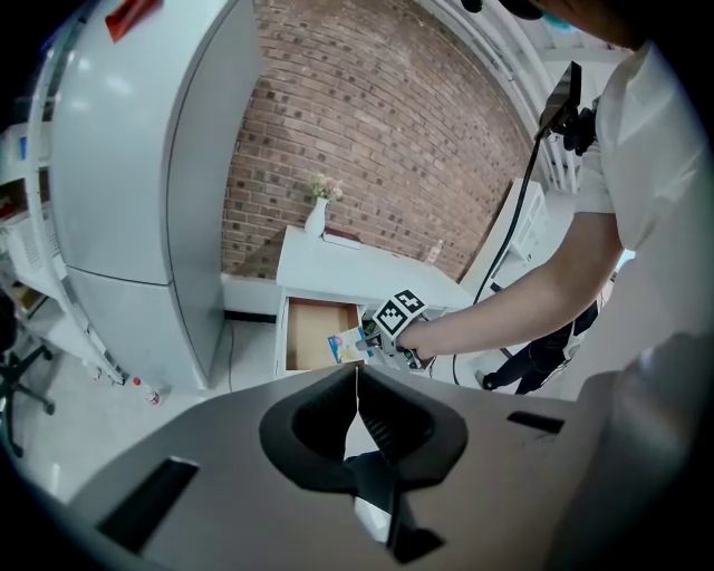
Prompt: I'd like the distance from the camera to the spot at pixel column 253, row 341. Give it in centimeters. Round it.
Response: 110 cm

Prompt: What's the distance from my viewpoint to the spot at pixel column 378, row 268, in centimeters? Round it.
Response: 92 cm

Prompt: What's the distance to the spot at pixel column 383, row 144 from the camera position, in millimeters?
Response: 876 mm

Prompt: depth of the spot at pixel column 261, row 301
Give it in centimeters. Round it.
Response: 120 cm

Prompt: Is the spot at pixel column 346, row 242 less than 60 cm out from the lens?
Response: nope

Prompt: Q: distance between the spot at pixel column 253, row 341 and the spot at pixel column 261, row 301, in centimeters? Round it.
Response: 31 cm

